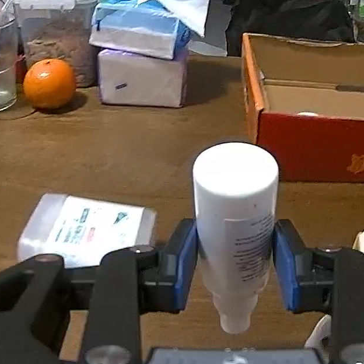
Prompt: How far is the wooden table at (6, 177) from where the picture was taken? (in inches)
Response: 15.5 inches

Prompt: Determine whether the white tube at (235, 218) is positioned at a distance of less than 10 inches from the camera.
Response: Yes

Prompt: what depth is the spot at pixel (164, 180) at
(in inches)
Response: 15.6 inches

